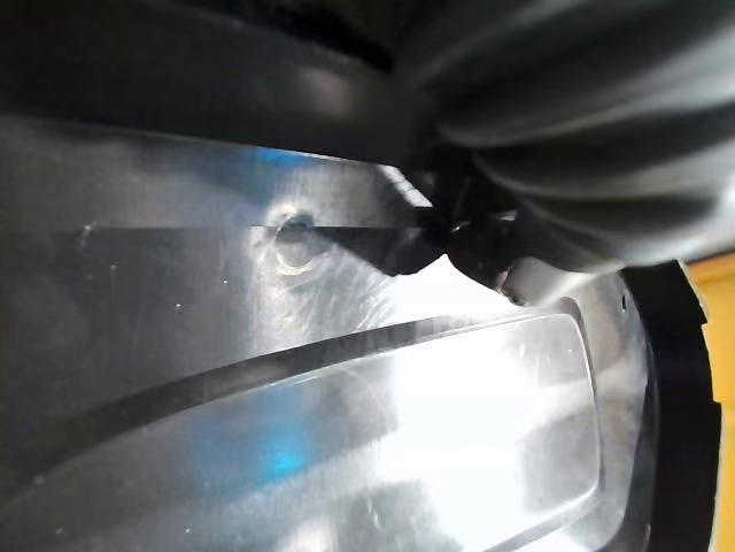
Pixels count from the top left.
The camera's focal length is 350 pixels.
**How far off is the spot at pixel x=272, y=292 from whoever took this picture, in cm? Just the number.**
8

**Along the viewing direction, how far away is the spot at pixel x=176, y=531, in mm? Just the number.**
77

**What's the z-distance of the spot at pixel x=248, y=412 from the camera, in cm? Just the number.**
8

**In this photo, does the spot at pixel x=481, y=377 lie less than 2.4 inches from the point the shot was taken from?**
No

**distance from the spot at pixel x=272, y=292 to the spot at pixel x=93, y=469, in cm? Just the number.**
5

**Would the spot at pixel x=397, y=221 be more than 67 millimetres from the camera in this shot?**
Yes

